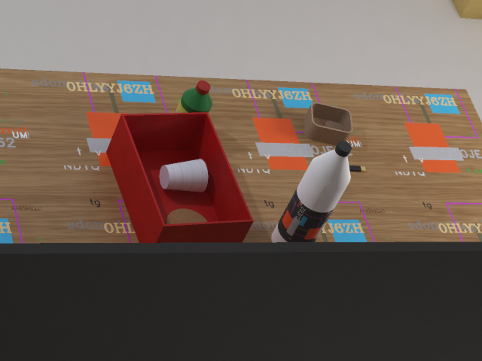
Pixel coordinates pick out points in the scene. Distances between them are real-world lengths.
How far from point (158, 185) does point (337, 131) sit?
1.569 feet

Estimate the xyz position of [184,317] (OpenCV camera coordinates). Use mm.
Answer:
(-92, 226, 2557)

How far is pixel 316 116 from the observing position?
3.607 m

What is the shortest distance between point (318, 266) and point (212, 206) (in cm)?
79.3

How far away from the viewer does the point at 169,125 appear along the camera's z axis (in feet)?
10.856

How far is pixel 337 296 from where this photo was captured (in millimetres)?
2630

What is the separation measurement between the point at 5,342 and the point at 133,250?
27.5 cm

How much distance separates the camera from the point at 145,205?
3138 millimetres

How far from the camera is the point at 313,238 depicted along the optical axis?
3.257 meters

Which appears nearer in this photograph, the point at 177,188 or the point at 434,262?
the point at 434,262

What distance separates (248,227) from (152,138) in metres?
0.317

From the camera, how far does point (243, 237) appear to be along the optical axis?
10.463ft

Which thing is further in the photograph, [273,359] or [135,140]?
[135,140]

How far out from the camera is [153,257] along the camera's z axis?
2.401 metres

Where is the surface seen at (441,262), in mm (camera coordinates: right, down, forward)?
(340, 138, 2633)

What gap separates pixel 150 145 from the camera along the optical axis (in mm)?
3340

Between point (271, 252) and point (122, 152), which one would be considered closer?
point (271, 252)
